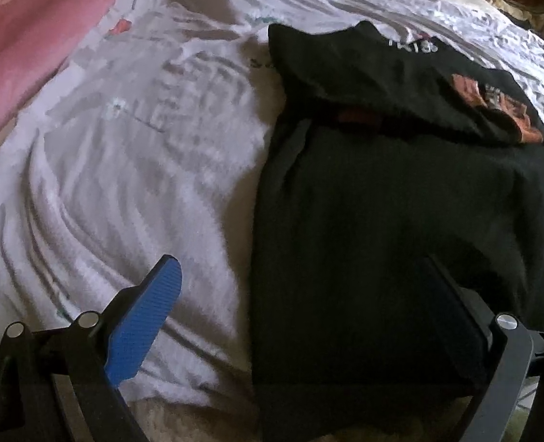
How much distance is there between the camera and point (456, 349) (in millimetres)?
69

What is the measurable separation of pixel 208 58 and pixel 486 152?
33.6 cm

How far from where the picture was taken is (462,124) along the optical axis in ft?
0.816

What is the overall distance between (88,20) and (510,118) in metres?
0.677

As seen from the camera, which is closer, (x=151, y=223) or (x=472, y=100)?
(x=151, y=223)

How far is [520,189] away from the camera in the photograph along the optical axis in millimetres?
208

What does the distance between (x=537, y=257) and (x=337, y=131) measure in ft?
0.720

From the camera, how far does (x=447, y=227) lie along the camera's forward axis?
194 millimetres

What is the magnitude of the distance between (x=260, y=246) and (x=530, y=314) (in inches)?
8.73

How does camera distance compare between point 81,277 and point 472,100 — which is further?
point 472,100

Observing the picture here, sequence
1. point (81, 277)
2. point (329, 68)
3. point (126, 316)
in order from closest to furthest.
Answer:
point (126, 316), point (81, 277), point (329, 68)

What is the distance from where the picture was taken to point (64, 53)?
0.348 m

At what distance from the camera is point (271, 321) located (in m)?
0.167

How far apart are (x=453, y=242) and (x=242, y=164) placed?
173mm

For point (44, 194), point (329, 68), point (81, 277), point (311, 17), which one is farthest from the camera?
point (311, 17)

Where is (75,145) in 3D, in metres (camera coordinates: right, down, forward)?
(-0.206, -0.069, 0.253)

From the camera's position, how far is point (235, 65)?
0.308 meters

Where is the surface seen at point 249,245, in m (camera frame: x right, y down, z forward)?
(-0.015, 0.016, 0.196)

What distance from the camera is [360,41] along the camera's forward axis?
0.333m

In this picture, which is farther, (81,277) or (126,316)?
(81,277)

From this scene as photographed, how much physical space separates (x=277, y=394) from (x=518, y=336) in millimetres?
135

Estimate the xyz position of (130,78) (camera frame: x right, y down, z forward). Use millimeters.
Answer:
(-181, -169, 310)

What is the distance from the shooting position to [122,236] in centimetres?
19.5
